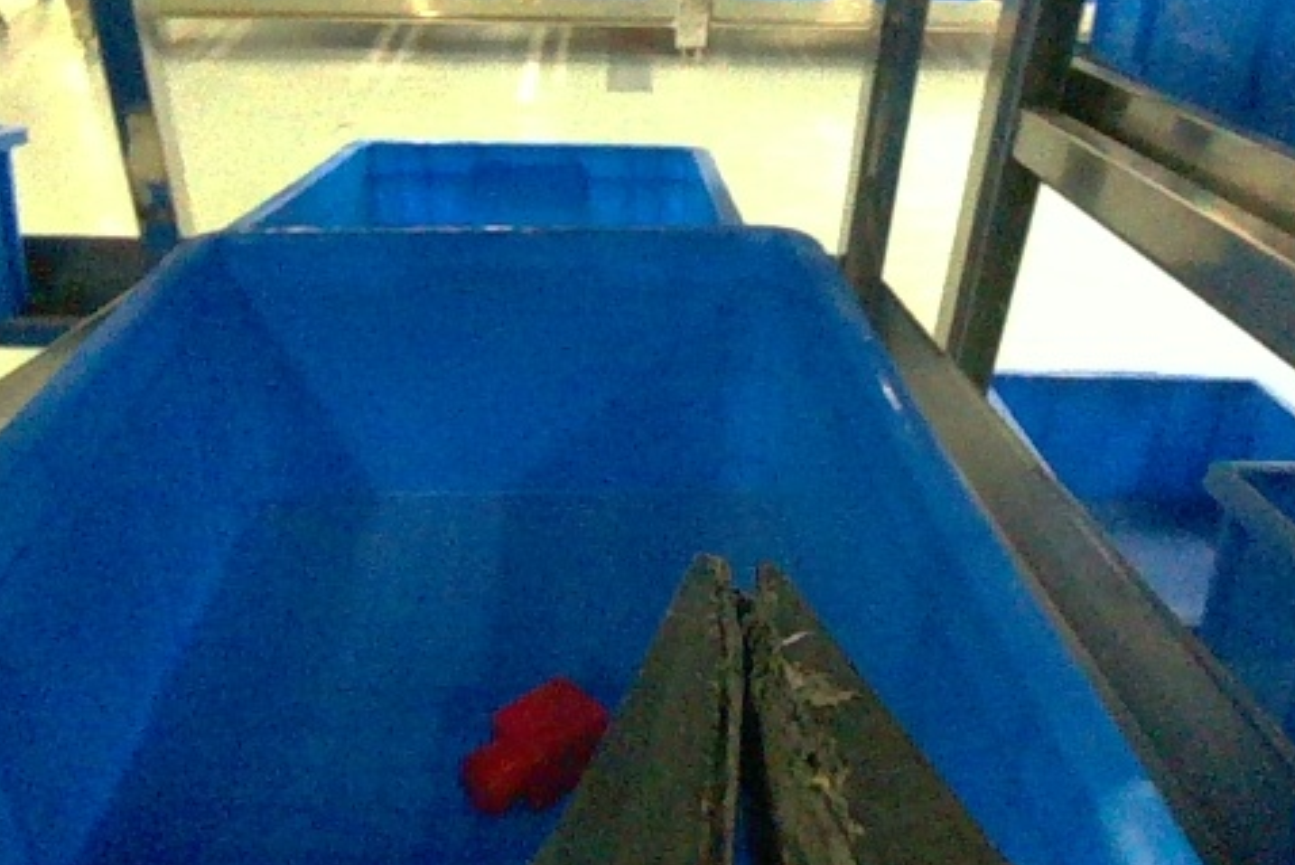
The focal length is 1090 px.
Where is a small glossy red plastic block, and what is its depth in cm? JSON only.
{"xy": [537, 741], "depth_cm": 42.3}
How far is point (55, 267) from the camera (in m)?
1.023
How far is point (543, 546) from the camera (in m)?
0.588
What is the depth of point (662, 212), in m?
1.002
